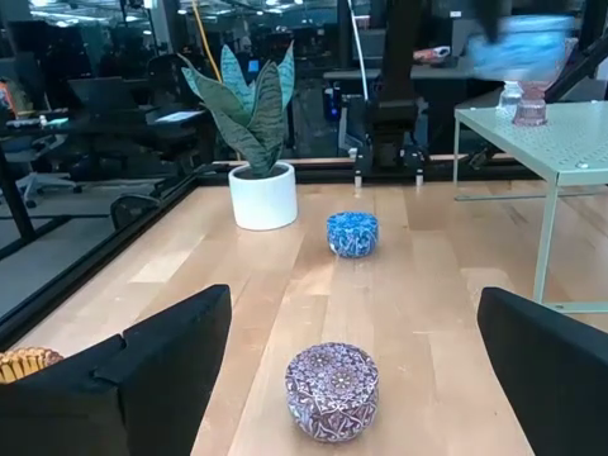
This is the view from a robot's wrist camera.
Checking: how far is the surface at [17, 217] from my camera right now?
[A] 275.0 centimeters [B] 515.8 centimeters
A
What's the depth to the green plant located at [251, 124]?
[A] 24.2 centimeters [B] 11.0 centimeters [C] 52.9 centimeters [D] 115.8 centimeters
C
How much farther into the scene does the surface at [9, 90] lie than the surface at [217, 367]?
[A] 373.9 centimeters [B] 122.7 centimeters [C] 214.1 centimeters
C
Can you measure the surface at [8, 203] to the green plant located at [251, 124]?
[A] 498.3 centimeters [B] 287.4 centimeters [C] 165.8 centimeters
B
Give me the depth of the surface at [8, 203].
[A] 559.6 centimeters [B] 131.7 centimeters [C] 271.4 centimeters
C
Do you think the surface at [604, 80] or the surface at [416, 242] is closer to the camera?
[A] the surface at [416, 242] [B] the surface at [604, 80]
A
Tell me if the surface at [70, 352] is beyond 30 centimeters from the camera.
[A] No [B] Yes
B
